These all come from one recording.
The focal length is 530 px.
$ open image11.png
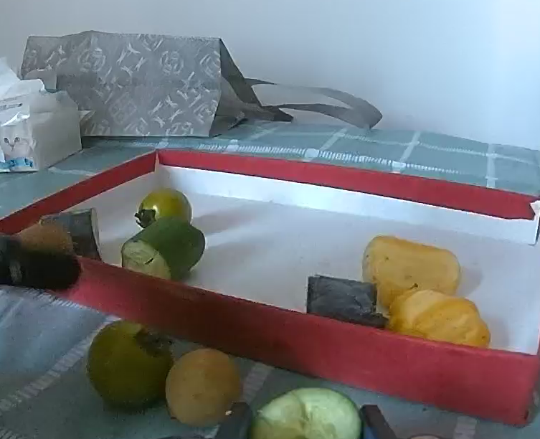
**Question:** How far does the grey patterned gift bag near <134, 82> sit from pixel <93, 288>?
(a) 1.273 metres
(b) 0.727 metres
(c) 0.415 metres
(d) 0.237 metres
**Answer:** (c) 0.415 metres

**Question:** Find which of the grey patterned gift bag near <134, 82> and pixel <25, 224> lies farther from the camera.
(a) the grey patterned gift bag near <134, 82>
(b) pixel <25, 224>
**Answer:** (a) the grey patterned gift bag near <134, 82>

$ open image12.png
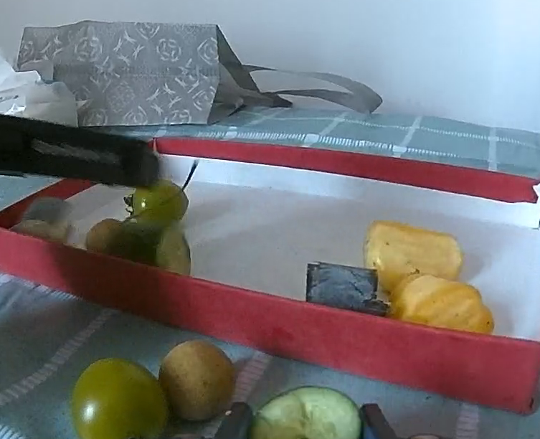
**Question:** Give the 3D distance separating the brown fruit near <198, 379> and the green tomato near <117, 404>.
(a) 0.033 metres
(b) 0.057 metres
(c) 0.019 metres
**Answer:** (a) 0.033 metres

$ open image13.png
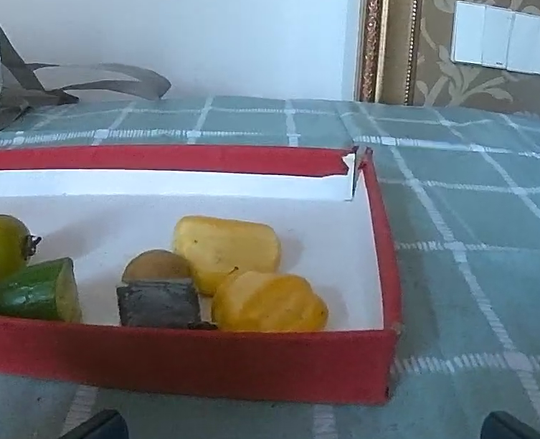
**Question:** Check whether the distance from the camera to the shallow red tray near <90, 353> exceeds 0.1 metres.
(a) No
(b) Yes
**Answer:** (b) Yes

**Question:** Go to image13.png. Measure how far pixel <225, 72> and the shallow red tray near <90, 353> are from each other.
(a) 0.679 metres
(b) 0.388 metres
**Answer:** (a) 0.679 metres

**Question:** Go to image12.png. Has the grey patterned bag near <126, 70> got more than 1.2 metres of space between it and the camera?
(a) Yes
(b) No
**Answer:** (b) No

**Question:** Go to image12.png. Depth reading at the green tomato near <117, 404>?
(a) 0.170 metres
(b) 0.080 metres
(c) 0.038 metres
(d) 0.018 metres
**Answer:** (a) 0.170 metres

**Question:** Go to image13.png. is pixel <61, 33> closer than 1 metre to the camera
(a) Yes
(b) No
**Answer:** (a) Yes

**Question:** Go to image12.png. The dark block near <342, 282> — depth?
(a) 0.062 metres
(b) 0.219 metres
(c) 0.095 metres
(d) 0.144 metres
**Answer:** (b) 0.219 metres

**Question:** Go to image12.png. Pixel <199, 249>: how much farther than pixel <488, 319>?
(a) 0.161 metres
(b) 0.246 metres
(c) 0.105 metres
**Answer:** (c) 0.105 metres

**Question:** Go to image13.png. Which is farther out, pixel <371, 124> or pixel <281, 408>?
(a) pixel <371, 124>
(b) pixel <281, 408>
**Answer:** (a) pixel <371, 124>

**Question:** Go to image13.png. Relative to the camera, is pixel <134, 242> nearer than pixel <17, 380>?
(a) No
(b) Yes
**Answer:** (a) No

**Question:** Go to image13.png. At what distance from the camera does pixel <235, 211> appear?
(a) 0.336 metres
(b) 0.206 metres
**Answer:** (a) 0.336 metres

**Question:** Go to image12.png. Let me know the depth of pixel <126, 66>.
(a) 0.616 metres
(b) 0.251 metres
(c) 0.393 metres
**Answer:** (a) 0.616 metres

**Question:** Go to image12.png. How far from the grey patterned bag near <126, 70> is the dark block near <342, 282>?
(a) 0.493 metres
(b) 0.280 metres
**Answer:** (a) 0.493 metres

